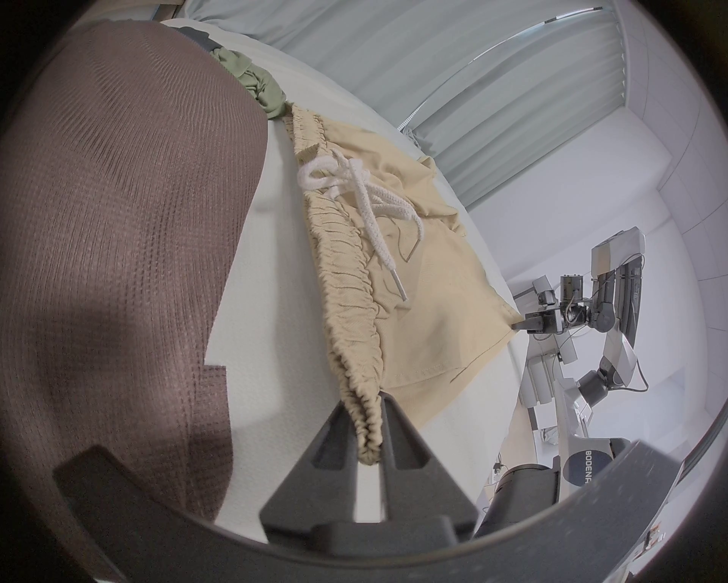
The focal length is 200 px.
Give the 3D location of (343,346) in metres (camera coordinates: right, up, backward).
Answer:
(-0.009, -0.024, -0.083)

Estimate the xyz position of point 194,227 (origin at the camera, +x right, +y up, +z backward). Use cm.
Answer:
(-7.3, 2.8, -6.6)

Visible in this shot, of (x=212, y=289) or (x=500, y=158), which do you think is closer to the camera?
(x=212, y=289)

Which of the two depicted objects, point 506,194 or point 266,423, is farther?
point 506,194

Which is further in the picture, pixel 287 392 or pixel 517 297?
pixel 517 297

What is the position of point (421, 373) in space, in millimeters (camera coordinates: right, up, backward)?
(42, -60, -134)

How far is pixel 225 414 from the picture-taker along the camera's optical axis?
0.056 metres

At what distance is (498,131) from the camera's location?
1107 mm

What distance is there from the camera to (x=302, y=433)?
74 millimetres

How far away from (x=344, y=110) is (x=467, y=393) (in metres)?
0.619

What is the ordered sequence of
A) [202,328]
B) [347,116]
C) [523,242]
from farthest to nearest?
[523,242], [347,116], [202,328]

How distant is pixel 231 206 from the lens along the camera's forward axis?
3.48 inches

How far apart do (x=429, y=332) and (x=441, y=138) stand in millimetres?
1630

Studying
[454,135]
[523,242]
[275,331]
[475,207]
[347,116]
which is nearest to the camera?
[275,331]

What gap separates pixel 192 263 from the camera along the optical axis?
0.211 ft

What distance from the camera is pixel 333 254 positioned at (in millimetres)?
100

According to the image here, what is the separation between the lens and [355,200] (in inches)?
4.71

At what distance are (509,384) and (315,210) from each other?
0.439 meters

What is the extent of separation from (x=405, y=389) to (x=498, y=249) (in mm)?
2248

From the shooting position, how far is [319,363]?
0.097 meters

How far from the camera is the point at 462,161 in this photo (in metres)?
1.396

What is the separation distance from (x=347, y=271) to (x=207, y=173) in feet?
0.297

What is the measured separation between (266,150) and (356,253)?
5.36 inches
